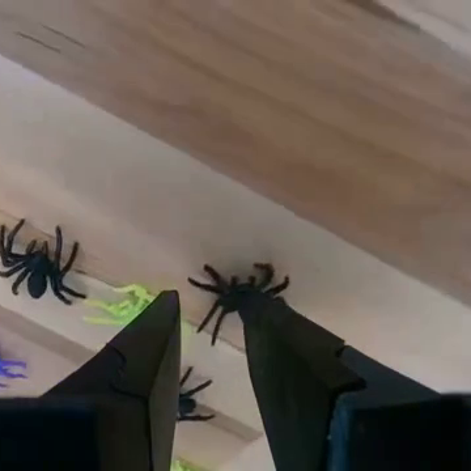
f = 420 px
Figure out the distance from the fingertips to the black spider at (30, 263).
The separation between the fingertips and the black spider at (30, 263) measures 0.062 m.
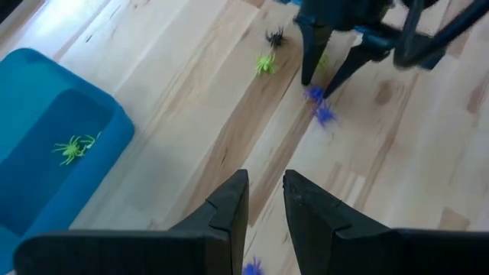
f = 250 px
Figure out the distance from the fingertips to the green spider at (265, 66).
The separation between the fingertips and the green spider at (265, 66) measures 0.235 m.
